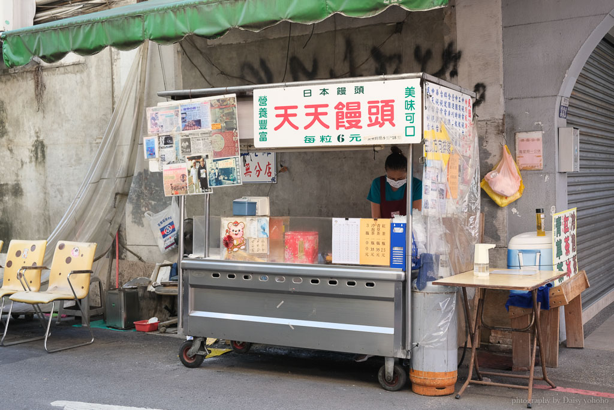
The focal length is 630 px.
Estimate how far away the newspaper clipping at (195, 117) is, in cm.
577.0
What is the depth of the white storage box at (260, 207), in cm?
578.9
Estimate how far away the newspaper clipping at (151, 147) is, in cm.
598.8
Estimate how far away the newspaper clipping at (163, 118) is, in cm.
591.0
